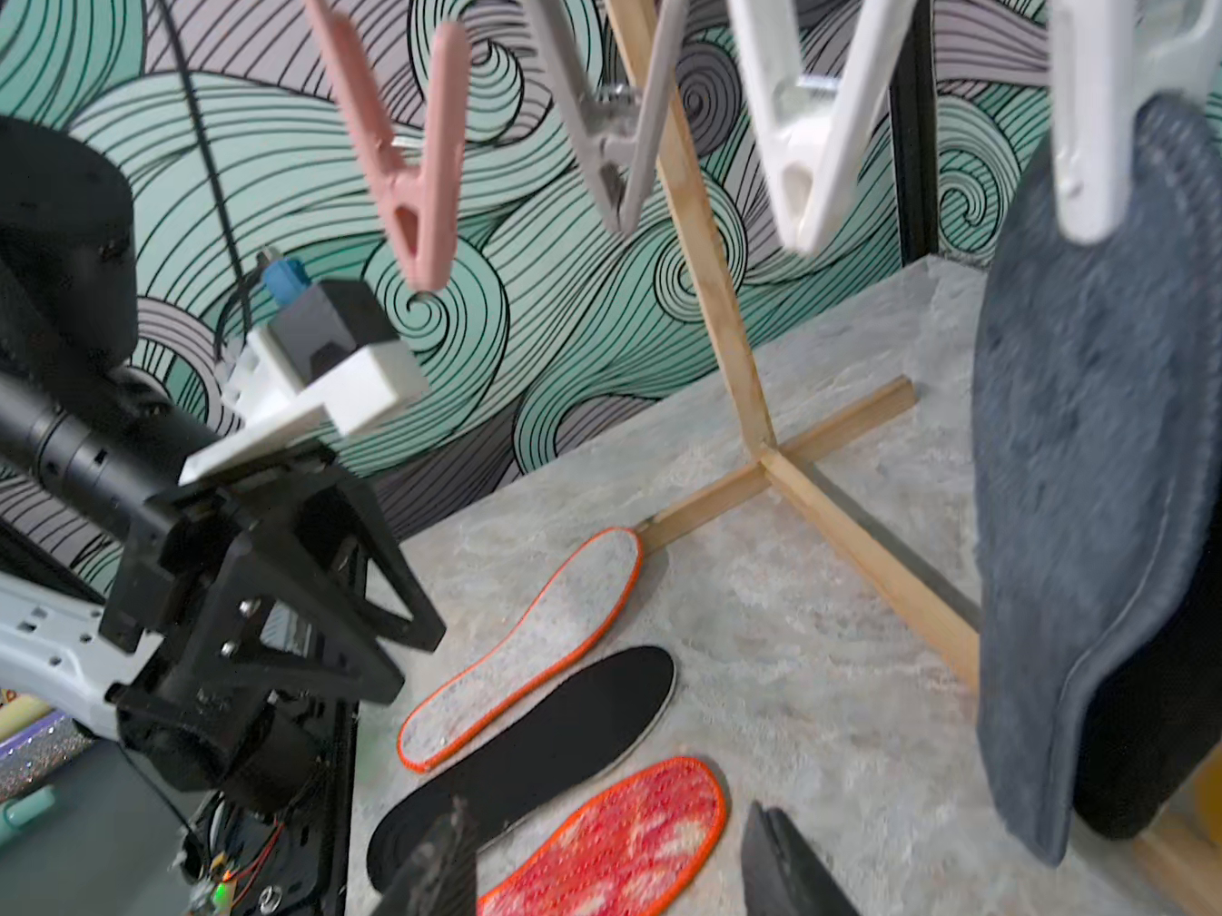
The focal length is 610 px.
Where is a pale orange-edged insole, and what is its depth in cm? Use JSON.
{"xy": [584, 595], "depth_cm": 52.8}
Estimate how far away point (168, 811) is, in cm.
55.5
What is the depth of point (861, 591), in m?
0.425
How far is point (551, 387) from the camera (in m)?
0.716
